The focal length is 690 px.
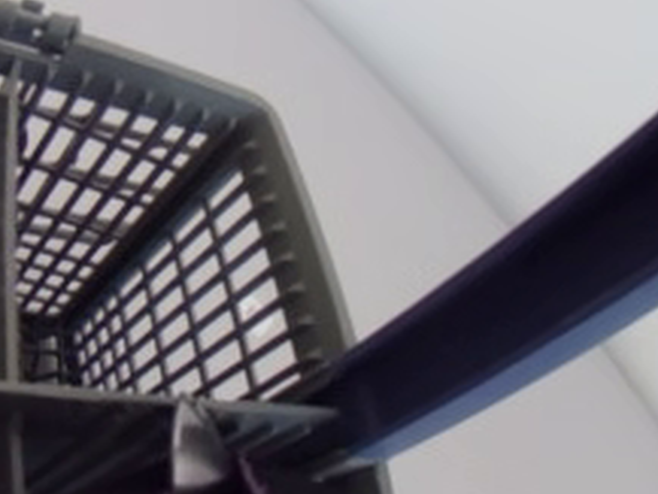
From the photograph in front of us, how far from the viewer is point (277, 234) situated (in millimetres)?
140

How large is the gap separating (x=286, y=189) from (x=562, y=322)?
0.244 feet

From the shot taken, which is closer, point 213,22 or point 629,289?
point 629,289

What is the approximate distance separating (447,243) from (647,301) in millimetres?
358

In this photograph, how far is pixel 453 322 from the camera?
0.10 metres

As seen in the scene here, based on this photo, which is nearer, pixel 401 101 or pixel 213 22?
pixel 213 22

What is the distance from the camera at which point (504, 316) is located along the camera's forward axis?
90 mm

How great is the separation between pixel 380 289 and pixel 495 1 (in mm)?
234

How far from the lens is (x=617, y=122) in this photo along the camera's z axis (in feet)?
1.52

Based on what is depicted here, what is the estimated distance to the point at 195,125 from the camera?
5.85 inches

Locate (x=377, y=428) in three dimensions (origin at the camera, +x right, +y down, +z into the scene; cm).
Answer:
(0.8, 2.9, 10.7)

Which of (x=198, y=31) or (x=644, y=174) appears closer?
(x=644, y=174)

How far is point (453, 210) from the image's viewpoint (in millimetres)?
462

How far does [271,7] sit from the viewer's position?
45.0 cm

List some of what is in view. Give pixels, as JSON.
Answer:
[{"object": "thin pale cutlery handle", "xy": [201, 453]}]

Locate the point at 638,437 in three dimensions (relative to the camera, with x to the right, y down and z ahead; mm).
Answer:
(253, 147, 500)

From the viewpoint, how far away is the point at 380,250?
377 millimetres

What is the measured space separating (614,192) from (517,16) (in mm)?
419
